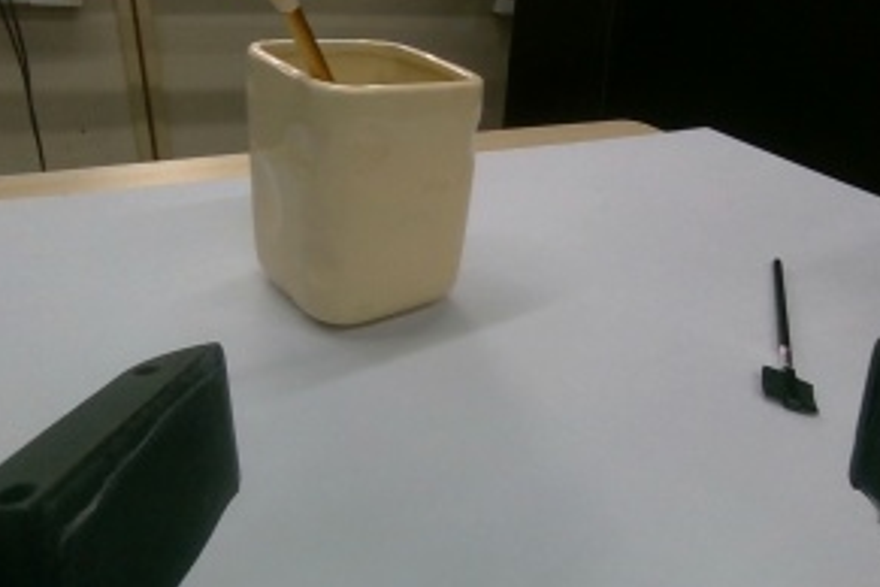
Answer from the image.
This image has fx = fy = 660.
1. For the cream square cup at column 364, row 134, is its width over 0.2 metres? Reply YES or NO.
NO
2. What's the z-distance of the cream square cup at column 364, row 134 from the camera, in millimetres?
249 millimetres
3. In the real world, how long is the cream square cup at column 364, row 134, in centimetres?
13.7 centimetres
